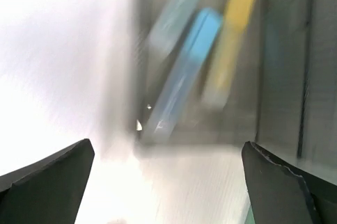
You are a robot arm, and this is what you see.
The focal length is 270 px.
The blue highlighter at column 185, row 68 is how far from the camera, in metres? roughly 0.247 metres
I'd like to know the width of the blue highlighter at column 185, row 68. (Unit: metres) roughly 0.025 metres
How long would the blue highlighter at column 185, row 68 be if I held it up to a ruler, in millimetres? roughly 130 millimetres
